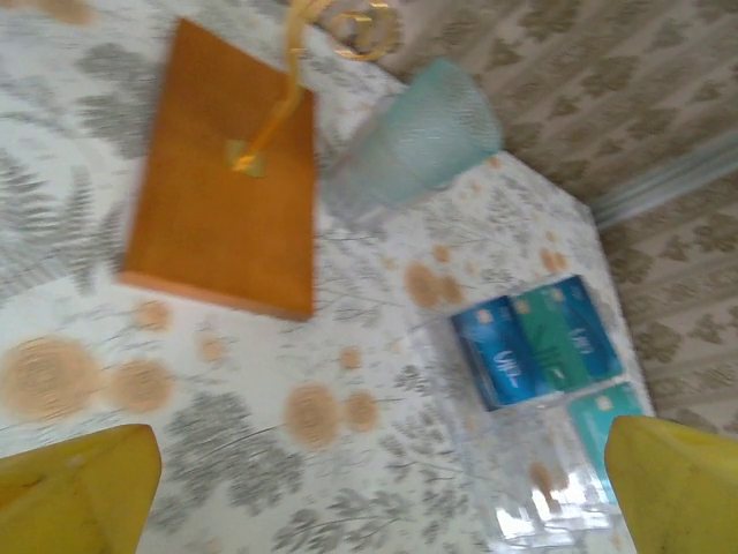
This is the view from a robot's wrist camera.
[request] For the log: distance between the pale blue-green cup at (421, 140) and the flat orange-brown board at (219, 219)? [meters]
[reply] 0.143 m
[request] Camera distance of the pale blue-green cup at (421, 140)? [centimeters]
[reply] Somewhere near 30.5 cm.
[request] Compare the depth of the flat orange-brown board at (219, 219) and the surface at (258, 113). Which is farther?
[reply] The surface at (258, 113) is the farther one.
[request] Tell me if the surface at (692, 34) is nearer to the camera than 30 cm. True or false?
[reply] False.
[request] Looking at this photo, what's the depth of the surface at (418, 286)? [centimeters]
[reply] Depth: 41.5 cm.
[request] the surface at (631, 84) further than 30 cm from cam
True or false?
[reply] True.
